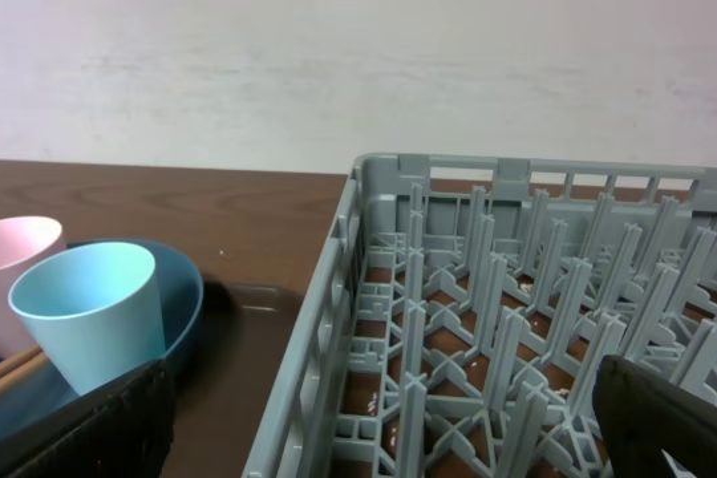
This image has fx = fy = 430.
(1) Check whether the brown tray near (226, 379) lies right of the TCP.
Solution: nope
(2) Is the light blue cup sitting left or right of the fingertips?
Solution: From the hand's current position, the light blue cup is to the left.
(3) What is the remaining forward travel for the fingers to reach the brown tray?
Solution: Along where the gripper points, the separation between its tips and the brown tray is 161 millimetres.
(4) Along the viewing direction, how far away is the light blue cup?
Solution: The camera is separated from the light blue cup by 284 millimetres.
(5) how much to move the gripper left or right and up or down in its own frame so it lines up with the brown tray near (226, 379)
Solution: The sideways and vertical offset from the gripper's axis to the brown tray near (226, 379) is 105 millimetres to the left and 145 millimetres down.
